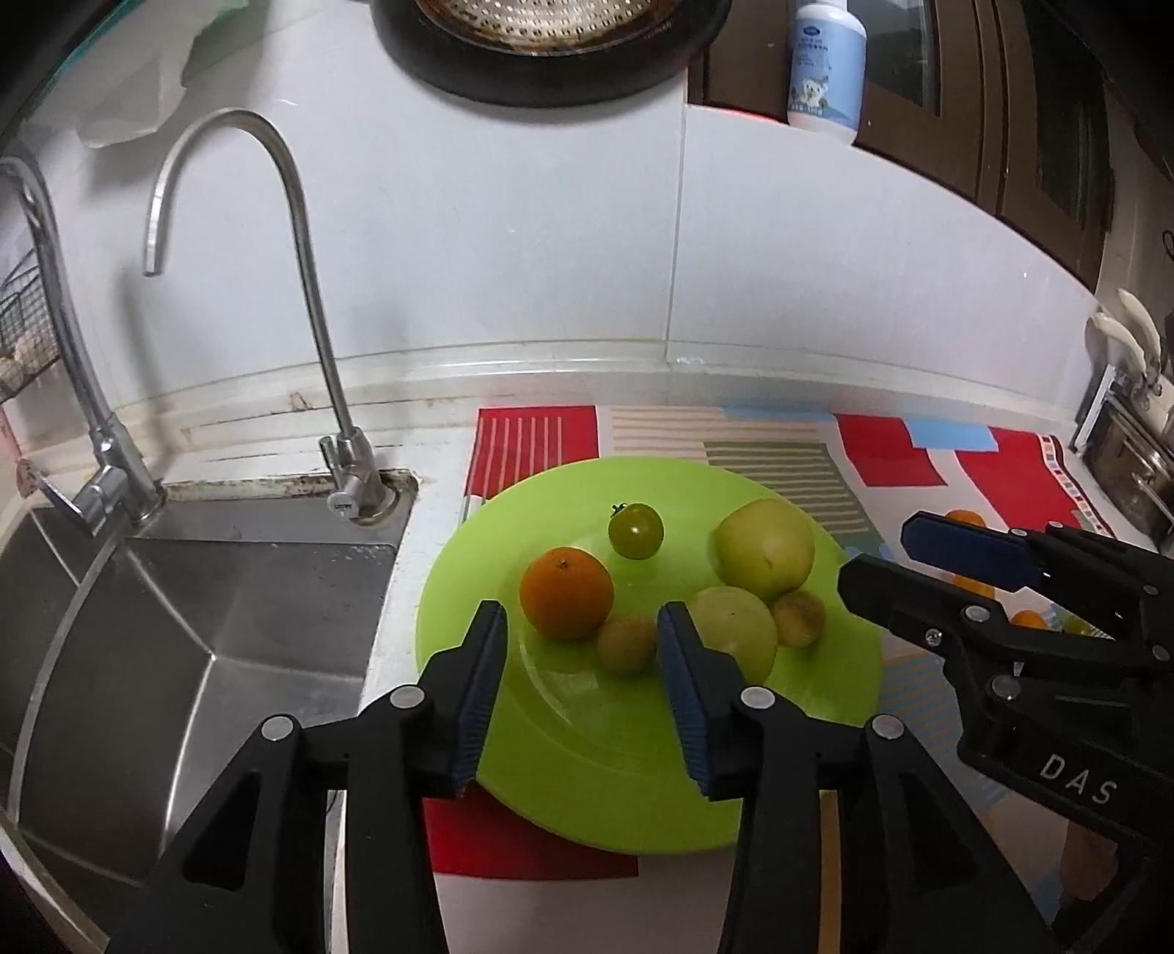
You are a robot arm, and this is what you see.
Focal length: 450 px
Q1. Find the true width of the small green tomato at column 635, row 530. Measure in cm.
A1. Looks like 2.9cm.

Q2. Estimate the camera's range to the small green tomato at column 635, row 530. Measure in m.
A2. Depth: 0.223m.

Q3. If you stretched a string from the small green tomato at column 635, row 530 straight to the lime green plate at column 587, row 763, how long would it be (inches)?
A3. About 4.5in.

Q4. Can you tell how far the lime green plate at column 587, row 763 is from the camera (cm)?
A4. I'd estimate 14.7cm.

